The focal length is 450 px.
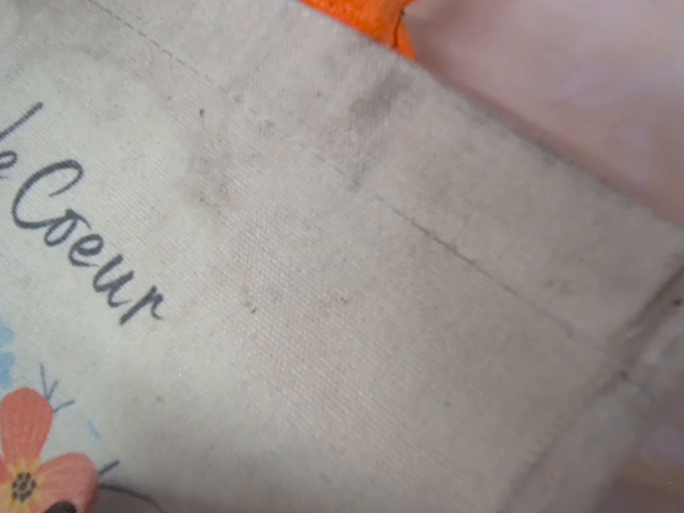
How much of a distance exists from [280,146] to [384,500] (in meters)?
0.074

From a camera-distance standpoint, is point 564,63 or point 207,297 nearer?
point 207,297

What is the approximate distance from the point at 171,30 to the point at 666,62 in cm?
12.8

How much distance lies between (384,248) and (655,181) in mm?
71

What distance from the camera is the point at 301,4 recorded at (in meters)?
0.108

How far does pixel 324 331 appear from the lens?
0.309 ft

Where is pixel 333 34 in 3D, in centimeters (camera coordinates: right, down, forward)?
(-0.3, -4.8, 10.6)

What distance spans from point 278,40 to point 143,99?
0.123 feet

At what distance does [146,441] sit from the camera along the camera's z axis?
0.313 ft

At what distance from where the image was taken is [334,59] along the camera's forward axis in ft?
0.343

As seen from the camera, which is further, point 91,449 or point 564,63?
point 564,63

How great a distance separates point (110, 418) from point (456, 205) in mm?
89

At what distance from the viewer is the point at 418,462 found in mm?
90

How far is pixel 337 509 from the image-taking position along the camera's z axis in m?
0.090

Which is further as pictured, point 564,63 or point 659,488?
point 564,63

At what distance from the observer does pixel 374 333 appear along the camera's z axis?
94mm

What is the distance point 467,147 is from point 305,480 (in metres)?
0.074

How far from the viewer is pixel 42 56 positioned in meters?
0.121

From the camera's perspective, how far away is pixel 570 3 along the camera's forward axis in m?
0.130

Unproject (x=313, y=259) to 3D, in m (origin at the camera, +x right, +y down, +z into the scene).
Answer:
(-0.007, 0.001, 0.097)

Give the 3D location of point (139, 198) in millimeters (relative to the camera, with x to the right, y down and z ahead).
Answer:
(-50, -13, 106)
